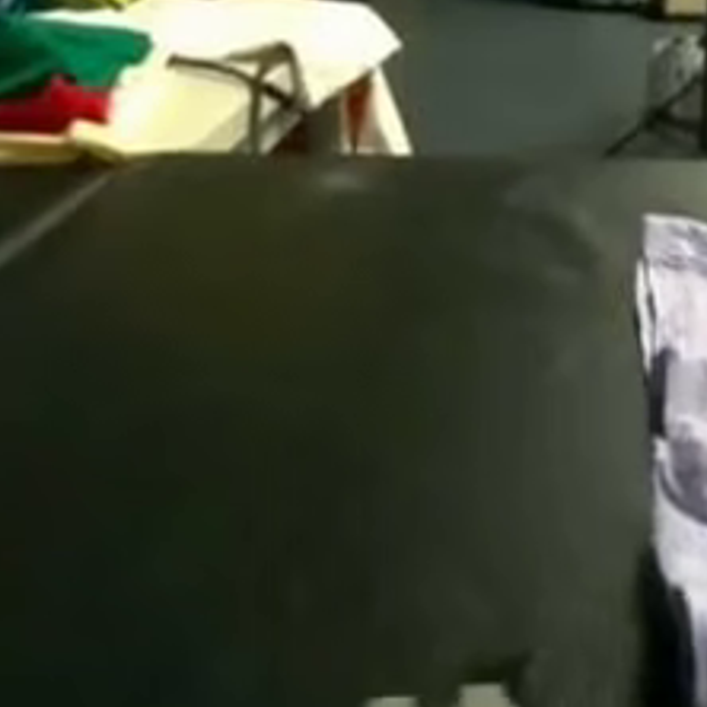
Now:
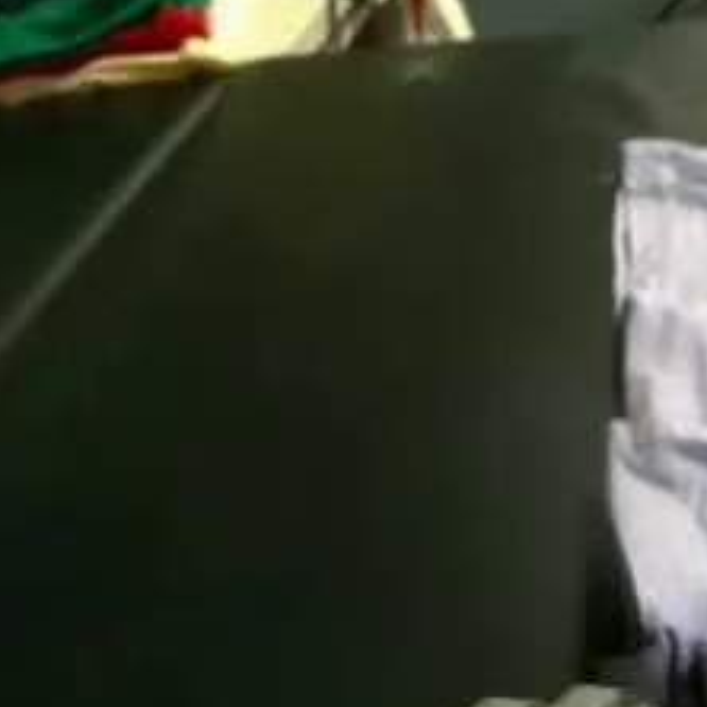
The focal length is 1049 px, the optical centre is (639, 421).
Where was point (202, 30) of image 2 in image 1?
[98, 114]
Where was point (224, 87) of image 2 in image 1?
[113, 176]
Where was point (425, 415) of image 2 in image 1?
[274, 626]
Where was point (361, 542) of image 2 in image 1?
out of view
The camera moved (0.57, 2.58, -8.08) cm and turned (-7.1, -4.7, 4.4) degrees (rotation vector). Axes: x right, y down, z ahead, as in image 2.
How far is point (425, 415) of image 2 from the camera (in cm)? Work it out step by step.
Same point in image 1: (274, 626)
Lens distortion: small
Corrected for the turn = (274, 626) rotated by (7.1, 4.7, -4.4) degrees = (385, 513)
Shift in y = 513 - 415 = 98 px
Pixels from centre = 513 - 421 = 92 px
Depth = (focal length · move down - pixels from centre · move ahead) / shift = (1049 · 2.58 - 92 · (-8.08)) / 98 = (2706.42 - (-743.36)) / 98 = 3449.78 / 98 = 35.2 cm
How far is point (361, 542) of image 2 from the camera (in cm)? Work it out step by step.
Same point in image 1: out of view, so can't triangulate
Depth by eye ≈ 30.3 cm
